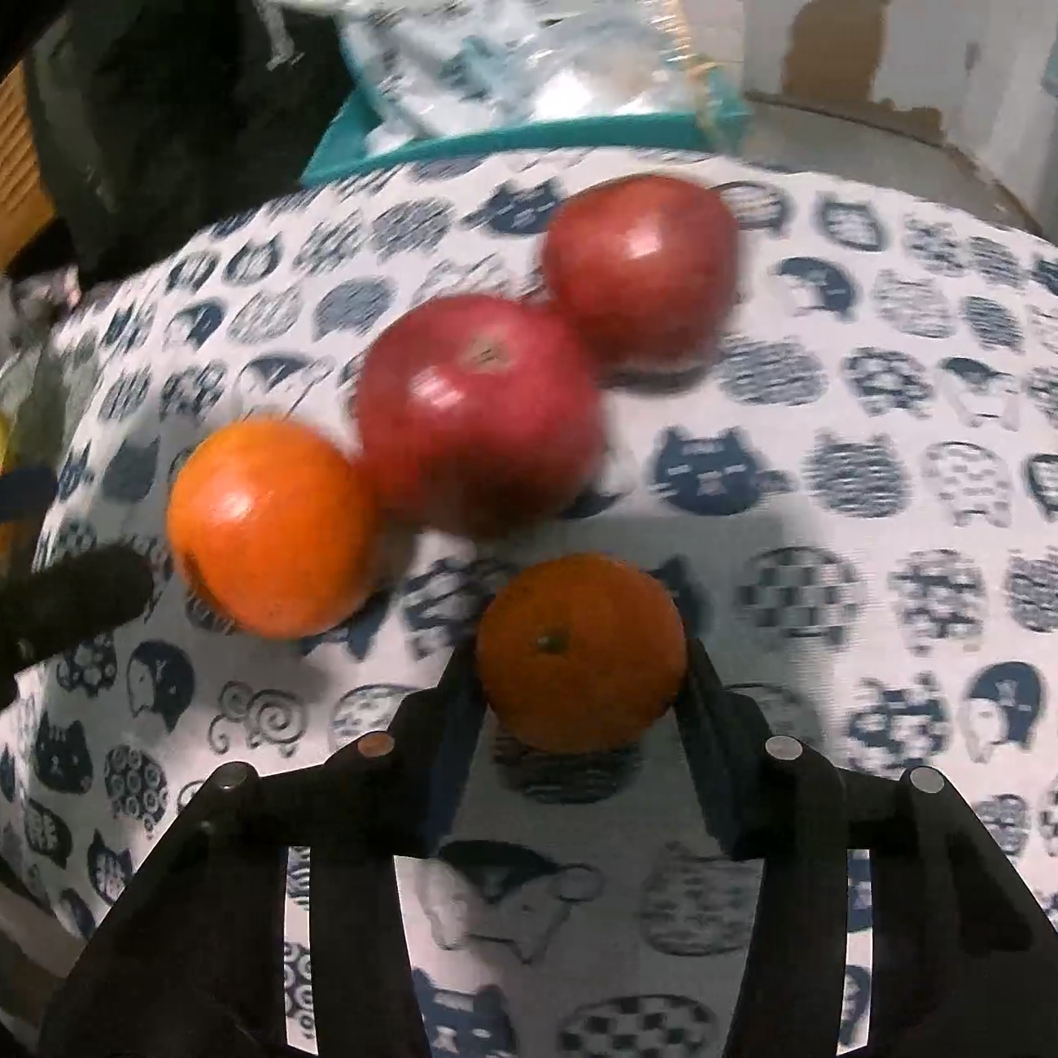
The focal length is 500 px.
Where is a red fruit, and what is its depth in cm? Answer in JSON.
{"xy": [479, 420], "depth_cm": 10.9}
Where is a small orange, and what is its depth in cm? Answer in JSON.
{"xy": [583, 640], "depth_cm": 8.9}
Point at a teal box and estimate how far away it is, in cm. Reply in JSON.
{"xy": [339, 155], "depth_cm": 31.9}
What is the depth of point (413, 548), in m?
0.157
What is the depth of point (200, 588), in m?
0.105
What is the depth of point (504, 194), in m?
0.195
